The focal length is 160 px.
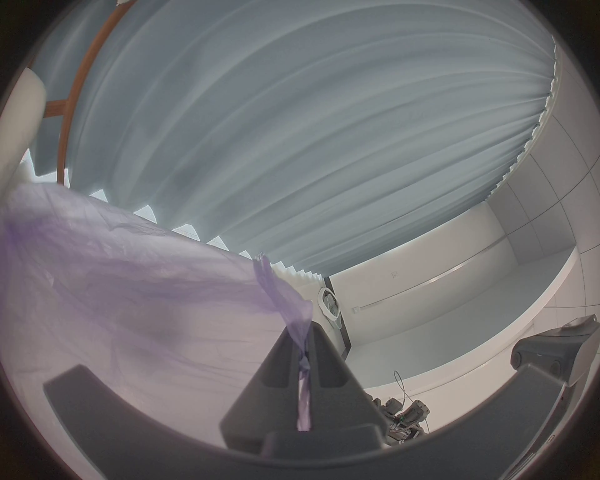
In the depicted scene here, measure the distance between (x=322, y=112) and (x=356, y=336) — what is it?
2367mm

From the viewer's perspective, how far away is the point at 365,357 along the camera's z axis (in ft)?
4.72

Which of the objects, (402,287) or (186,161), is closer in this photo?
(186,161)

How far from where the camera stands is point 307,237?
96.8cm

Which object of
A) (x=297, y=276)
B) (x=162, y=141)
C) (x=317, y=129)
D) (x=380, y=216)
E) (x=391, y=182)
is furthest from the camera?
(x=297, y=276)

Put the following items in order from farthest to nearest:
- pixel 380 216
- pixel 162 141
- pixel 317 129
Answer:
1. pixel 380 216
2. pixel 317 129
3. pixel 162 141

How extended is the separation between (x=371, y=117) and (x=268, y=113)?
33.4 centimetres

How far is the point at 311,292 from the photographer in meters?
1.74

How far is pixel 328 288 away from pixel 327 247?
1064mm

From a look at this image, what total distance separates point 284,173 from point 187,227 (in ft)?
1.70

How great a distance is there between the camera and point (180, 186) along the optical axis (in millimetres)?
466

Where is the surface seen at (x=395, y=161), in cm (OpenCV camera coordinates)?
(43.0, -35.1, 61.5)

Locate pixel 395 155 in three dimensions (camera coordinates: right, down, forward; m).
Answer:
(0.416, -0.366, 0.583)

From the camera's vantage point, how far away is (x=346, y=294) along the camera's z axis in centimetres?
212.0

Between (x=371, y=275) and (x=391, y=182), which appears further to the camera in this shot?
(x=371, y=275)

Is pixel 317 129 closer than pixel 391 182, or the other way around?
pixel 317 129

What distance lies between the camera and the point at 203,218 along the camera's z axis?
65.0 cm

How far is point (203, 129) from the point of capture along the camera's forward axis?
0.33 meters

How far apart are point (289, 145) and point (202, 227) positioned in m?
0.53

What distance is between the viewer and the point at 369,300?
196.8 centimetres

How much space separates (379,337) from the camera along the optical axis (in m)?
1.79

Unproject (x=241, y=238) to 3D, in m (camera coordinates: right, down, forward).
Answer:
(-0.311, -0.010, 0.853)

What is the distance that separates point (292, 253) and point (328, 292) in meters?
1.16
